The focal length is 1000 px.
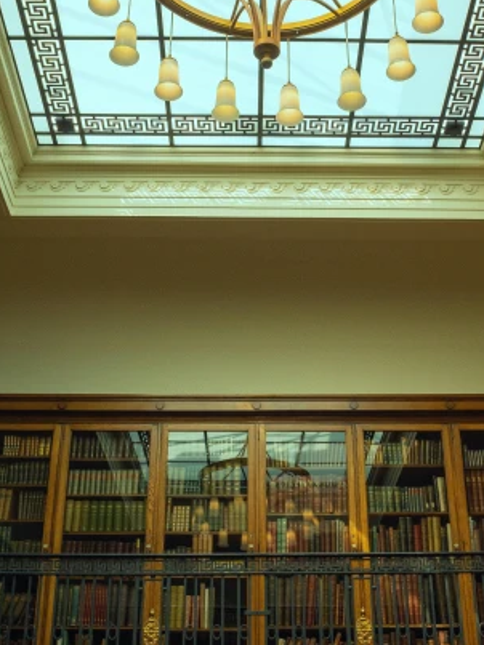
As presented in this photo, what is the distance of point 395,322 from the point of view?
804cm

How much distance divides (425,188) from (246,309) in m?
1.73

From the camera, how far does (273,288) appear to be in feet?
26.6

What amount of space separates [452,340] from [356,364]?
806 mm

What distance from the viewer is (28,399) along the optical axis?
7.80 metres

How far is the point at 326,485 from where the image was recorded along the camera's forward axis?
750cm

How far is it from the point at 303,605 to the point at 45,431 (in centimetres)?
241

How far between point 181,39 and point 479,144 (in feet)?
7.83

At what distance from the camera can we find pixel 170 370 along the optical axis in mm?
7913

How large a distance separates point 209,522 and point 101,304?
1967mm

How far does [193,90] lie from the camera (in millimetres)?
6988

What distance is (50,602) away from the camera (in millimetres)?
7009

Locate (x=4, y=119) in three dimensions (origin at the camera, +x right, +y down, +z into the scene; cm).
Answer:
(-166, -142, 699)

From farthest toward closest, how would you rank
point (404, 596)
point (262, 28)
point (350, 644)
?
point (404, 596)
point (350, 644)
point (262, 28)

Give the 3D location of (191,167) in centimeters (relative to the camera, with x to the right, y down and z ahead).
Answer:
(-38, -116, 748)

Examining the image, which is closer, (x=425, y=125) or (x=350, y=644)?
(x=350, y=644)

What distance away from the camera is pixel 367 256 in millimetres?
7957

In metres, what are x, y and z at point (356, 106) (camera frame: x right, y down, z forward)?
(0.54, -1.03, 4.72)

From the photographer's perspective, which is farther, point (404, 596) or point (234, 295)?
point (234, 295)

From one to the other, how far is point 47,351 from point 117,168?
5.18 ft

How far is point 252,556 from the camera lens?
240 inches

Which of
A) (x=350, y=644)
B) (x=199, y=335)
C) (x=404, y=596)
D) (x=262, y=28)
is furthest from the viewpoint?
(x=199, y=335)
